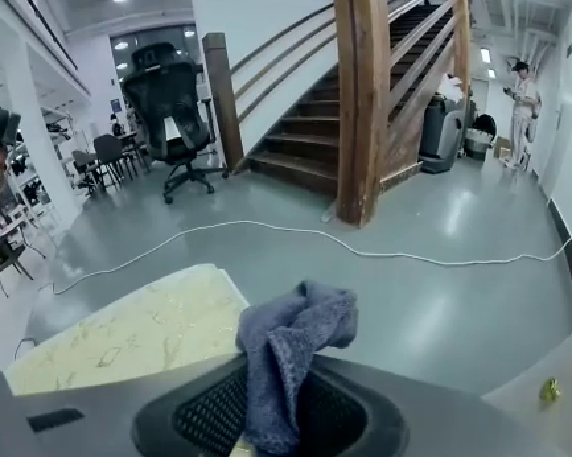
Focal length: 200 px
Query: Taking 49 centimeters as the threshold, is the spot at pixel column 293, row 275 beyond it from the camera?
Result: Yep
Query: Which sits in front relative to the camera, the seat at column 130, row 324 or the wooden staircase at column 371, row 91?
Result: The seat
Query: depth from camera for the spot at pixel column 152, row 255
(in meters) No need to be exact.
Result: 0.96 meters
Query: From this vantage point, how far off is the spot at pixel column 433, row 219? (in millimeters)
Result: 1031 millimeters
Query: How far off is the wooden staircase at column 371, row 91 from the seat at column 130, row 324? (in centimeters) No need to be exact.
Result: 93 centimeters
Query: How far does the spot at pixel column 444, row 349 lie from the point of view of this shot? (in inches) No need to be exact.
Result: 17 inches
